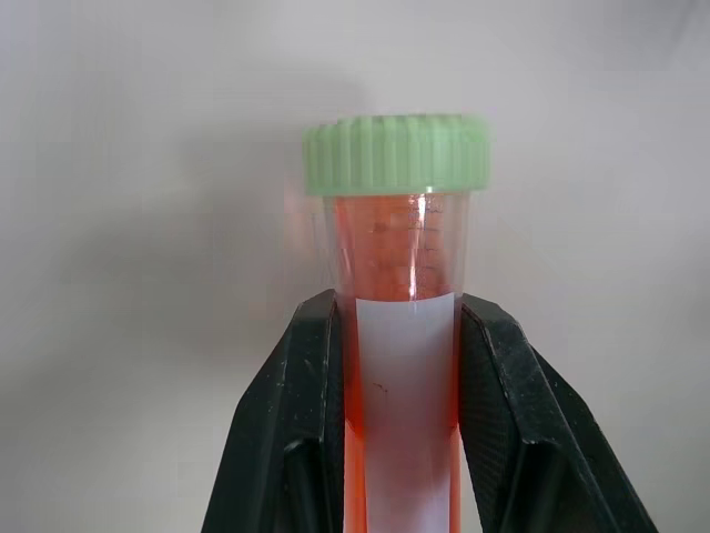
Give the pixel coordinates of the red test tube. column 404, row 334
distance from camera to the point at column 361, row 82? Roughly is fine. Estimated at 121 millimetres.
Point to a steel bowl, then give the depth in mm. There isn't a steel bowl in this view.
